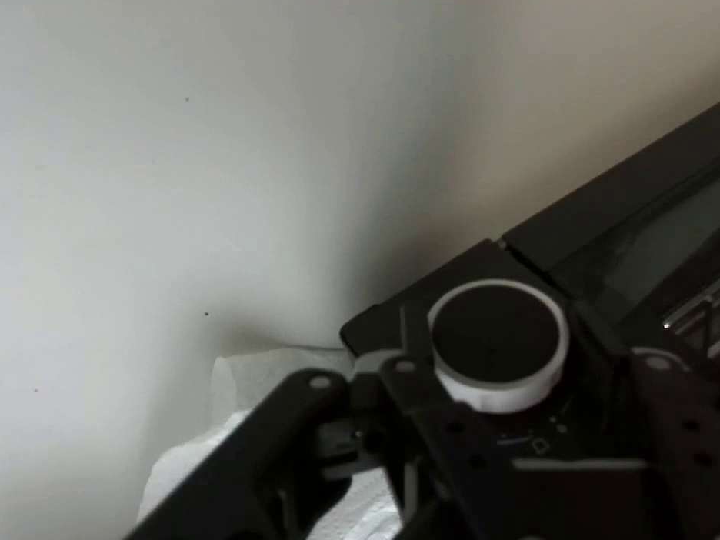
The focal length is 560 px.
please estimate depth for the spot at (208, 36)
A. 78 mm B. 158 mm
B

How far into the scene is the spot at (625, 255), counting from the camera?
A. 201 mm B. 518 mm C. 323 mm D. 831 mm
A

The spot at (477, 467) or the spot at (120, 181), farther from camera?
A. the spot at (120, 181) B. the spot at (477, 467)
A

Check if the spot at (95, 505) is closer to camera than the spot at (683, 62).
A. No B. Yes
B

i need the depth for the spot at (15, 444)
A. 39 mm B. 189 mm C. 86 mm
B

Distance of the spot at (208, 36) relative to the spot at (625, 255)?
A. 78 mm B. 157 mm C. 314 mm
B

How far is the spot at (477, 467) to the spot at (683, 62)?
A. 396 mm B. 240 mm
B

